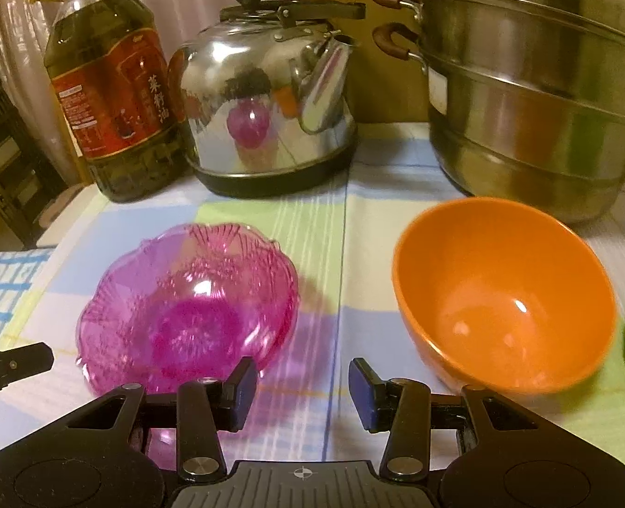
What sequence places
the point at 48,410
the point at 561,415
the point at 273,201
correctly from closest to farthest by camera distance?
1. the point at 561,415
2. the point at 48,410
3. the point at 273,201

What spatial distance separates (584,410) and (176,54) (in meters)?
0.526

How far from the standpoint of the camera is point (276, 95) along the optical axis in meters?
0.331

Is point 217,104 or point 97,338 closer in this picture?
point 97,338

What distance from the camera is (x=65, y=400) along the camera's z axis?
229 mm

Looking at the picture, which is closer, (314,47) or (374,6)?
(314,47)

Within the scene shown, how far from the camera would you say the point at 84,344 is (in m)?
0.223

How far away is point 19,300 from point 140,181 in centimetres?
72.7

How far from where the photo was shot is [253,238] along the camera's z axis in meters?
0.291

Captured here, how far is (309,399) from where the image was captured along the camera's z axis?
0.224m

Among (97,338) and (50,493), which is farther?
(97,338)

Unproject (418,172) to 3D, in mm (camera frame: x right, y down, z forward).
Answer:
(128, -99, 399)

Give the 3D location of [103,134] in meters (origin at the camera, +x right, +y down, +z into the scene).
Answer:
(-0.259, -0.155, 0.361)

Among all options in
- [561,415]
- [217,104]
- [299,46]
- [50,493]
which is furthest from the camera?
[217,104]

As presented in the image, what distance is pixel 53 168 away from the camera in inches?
66.31

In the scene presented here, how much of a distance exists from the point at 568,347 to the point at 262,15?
419 mm

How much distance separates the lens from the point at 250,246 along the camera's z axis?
0.939ft

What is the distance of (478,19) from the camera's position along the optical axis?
0.217 metres

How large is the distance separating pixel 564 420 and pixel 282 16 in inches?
16.30

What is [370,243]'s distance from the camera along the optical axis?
324mm

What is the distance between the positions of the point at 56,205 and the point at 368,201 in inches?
77.82

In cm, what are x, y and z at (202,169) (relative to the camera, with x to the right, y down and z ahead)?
(-13.2, -10.4, 39.8)

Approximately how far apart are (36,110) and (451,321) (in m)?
2.202
